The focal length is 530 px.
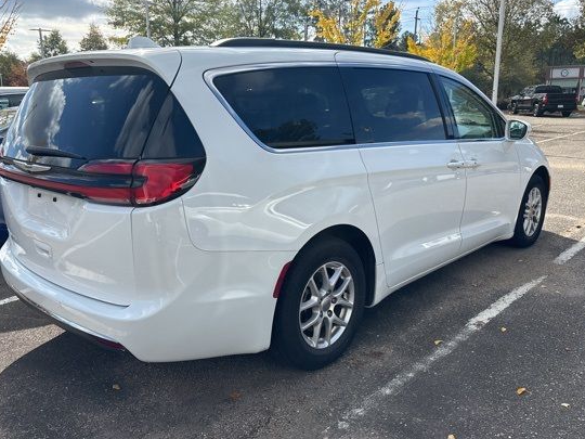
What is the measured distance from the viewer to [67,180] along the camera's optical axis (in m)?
2.56

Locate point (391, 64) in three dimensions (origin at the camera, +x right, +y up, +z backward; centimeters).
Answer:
(70, 109, -371)

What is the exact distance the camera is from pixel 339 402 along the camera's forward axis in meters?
2.86

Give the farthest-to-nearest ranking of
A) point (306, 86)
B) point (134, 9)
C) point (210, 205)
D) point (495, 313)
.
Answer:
1. point (134, 9)
2. point (495, 313)
3. point (306, 86)
4. point (210, 205)

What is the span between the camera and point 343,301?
326cm

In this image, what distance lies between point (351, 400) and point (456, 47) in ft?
87.8

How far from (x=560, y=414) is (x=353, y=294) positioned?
1.27 meters

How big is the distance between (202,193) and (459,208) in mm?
2410

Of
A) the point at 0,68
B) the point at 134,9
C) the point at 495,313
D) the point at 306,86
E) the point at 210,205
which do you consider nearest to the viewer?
the point at 210,205

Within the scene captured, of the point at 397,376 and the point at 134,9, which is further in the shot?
the point at 134,9

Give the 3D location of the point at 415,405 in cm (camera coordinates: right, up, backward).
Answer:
(65, -99, -281)

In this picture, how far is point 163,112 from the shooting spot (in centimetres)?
244

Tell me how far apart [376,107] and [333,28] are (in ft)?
55.9

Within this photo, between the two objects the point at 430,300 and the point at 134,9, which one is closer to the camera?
the point at 430,300

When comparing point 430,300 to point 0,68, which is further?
point 0,68

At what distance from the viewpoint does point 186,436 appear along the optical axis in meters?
2.61

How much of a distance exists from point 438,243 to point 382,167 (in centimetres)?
95

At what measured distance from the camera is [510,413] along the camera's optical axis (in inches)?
108

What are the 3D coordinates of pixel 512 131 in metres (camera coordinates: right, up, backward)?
(1.99, 0.79, -4.77)

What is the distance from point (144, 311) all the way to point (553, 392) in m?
2.23

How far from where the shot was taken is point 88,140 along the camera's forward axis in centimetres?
258

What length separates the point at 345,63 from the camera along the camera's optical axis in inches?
131

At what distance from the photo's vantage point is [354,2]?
1915 centimetres
